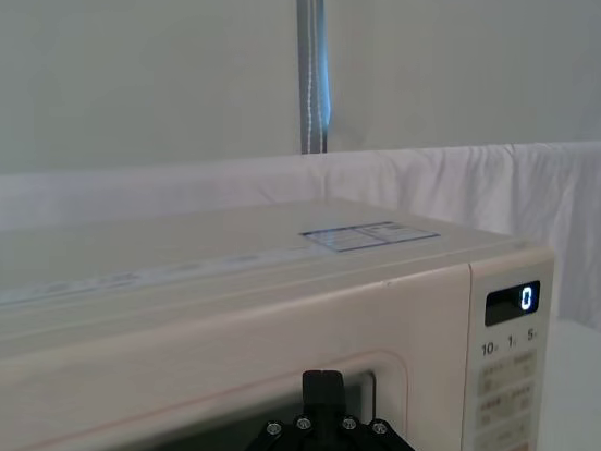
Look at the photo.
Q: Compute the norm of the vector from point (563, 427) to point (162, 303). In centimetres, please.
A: 49.7 centimetres
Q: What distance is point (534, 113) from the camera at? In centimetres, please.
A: 106.9 centimetres
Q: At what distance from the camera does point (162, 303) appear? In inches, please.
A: 8.4 inches
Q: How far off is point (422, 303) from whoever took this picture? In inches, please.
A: 9.8 inches
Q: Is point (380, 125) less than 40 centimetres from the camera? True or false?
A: false
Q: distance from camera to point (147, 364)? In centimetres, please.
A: 18.4 centimetres
